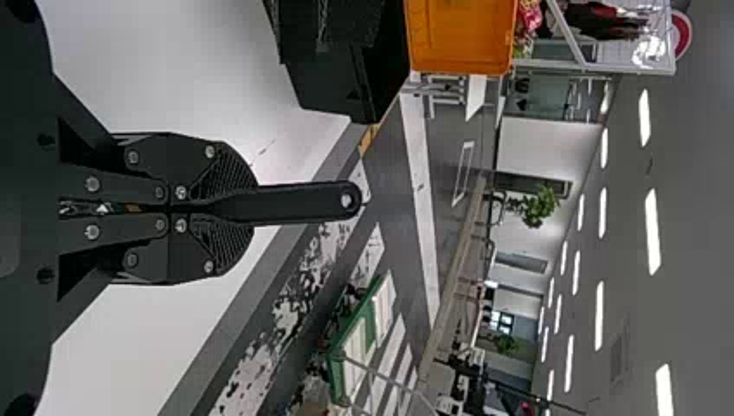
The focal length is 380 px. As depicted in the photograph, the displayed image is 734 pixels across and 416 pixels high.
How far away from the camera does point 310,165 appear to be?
713mm

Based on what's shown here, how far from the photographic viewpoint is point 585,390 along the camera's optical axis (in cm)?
651.8

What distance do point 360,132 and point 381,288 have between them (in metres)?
1.224

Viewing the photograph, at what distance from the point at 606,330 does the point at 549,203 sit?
3.127m

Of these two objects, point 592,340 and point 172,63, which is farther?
point 592,340

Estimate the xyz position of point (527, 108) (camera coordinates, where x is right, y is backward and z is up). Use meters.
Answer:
(4.022, -9.768, 2.557)

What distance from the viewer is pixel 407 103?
133.18 inches

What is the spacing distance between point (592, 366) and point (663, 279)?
2.825 meters

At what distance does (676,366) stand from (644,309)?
3.838ft

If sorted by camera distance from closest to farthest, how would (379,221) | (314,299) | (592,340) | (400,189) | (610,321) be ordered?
(314,299), (379,221), (400,189), (610,321), (592,340)

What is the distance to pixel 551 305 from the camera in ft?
35.887

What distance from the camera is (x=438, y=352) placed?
6984mm

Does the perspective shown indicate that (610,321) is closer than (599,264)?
Yes

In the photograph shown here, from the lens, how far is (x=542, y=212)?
8409mm

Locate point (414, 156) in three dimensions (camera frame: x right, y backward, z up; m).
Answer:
(0.427, -3.852, 0.506)

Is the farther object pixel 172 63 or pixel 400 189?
pixel 400 189

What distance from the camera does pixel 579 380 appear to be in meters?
7.084

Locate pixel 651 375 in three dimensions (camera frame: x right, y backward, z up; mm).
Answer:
(3044, -4067, -1844)

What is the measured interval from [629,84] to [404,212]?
23.097 feet

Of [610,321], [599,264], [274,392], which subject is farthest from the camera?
[599,264]

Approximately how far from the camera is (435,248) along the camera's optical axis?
566.7cm

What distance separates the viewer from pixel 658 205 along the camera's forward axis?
4.898 meters

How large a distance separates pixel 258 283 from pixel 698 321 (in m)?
3.867
